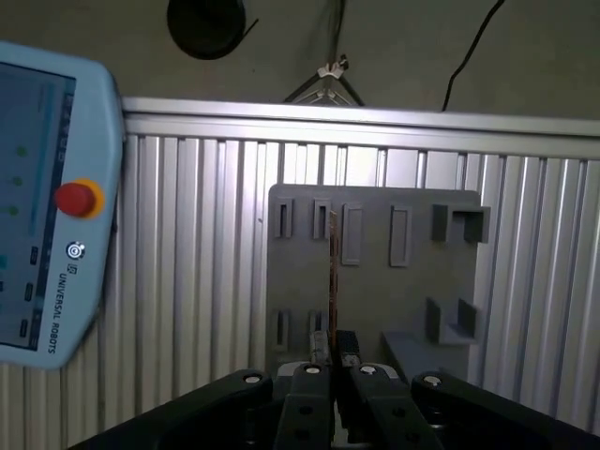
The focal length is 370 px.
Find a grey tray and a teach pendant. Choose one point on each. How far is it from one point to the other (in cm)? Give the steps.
Grey tray: pixel (374, 295), depth: about 36.8 cm
Teach pendant: pixel (38, 206), depth: about 34.2 cm
Gap across the image: about 32.9 cm
Depth gap = 36.8 - 34.2 = 2.6 cm
Total distance = sqrt(gap across the image^2 + depth gap^2) = sqrt(32.9^2 + 2.6^2) = 33.0 cm
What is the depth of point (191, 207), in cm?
37.0
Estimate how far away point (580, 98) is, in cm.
114.1
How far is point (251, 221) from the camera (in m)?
0.371
